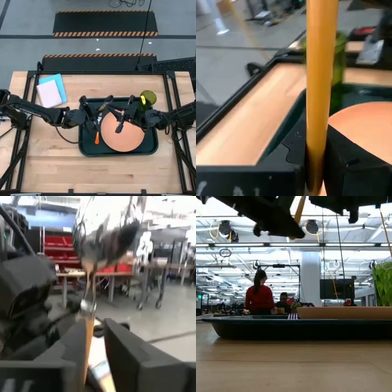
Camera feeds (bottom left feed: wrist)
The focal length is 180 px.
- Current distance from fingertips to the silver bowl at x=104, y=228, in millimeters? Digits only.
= 56
